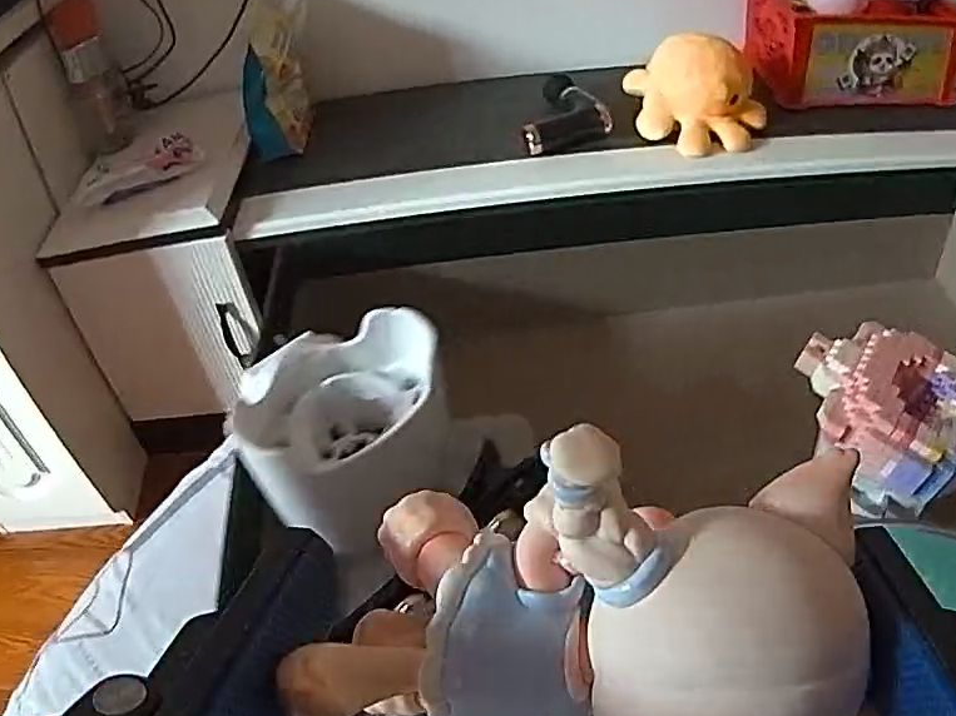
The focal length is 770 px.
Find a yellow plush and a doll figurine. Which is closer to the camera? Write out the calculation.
Yellow plush: at (694, 85), depth: about 99.5 cm
Doll figurine: at (716, 656), depth: about 7.6 cm
Depths: 7.6 < 99.5
Closer: doll figurine
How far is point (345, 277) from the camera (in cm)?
27.5
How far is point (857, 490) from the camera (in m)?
0.217
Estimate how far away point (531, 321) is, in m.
0.303
